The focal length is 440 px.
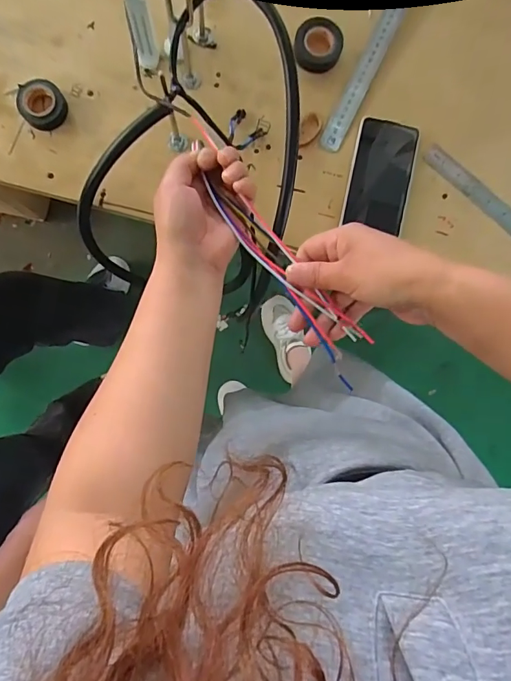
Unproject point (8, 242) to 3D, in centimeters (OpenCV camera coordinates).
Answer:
(-68.0, -27.0, 121.6)

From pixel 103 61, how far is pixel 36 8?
0.103 m

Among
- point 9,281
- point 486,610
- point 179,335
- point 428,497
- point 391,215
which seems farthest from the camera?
point 9,281

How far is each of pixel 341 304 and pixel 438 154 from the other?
32.1 cm

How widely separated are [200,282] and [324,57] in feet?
1.220

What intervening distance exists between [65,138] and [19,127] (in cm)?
5.4

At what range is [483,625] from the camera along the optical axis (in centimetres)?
15.8

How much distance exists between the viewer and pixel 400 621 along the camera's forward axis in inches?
6.25

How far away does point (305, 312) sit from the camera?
35.5 cm

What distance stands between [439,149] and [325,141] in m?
0.142

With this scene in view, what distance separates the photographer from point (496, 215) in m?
0.561

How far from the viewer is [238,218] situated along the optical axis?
0.379m

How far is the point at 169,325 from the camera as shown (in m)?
0.326

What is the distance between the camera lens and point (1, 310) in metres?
0.741

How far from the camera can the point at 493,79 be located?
564 mm

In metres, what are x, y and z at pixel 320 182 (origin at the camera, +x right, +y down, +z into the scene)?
(0.081, -0.198, 0.555)

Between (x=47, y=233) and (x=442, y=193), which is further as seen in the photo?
(x=47, y=233)

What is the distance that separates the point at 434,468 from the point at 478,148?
0.429 metres

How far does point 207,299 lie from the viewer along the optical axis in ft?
1.149

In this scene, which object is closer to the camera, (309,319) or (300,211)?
(309,319)

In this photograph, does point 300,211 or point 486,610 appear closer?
point 486,610

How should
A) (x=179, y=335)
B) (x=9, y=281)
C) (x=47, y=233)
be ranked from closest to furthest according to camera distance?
(x=179, y=335)
(x=9, y=281)
(x=47, y=233)

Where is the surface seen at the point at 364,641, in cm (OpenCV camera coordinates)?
(3.9, 10.8, 16.0)
